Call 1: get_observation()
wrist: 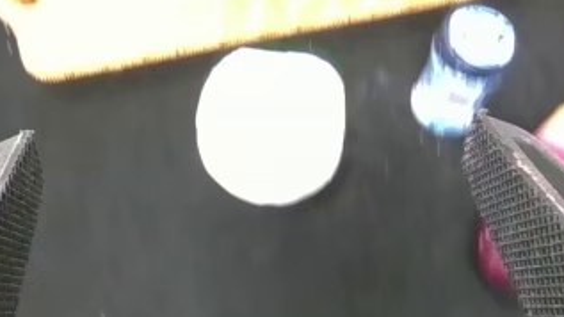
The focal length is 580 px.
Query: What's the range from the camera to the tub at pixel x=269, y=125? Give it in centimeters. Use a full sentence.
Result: The camera sees the tub at pixel x=269, y=125 at a depth of 40.1 centimetres.
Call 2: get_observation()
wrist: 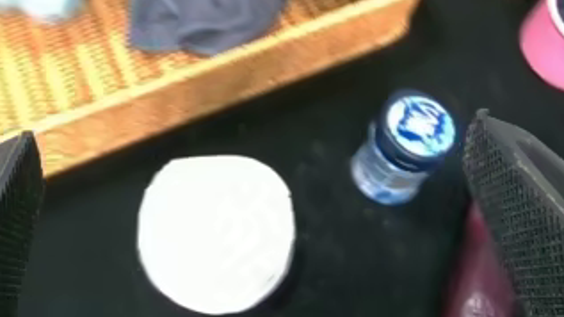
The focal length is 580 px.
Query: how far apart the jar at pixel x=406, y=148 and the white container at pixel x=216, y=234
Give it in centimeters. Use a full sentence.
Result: The jar at pixel x=406, y=148 and the white container at pixel x=216, y=234 sit about 13.1 centimetres from each other.
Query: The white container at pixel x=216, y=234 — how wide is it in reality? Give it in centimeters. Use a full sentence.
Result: The white container at pixel x=216, y=234 is roughly 10.6 centimetres across.
